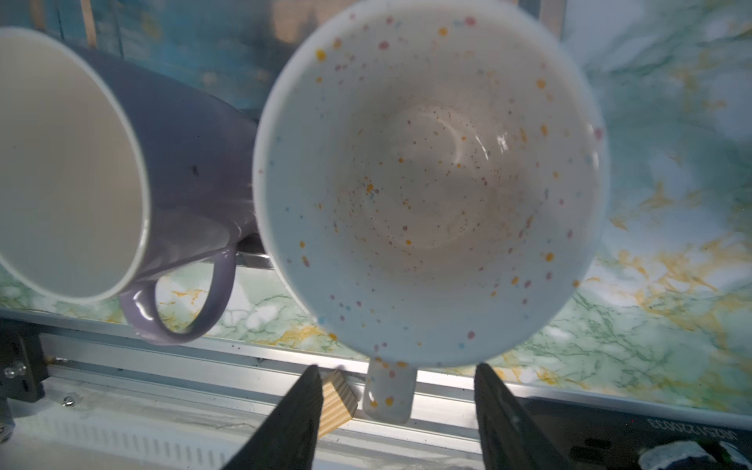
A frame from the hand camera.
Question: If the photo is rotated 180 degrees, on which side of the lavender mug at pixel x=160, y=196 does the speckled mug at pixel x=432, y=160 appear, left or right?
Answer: left

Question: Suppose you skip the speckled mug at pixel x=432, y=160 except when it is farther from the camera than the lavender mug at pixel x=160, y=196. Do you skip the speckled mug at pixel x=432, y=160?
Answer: no

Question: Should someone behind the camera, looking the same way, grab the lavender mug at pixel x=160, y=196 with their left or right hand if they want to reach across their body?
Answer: right

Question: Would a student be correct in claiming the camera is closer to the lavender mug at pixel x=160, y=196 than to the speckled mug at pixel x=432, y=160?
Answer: yes

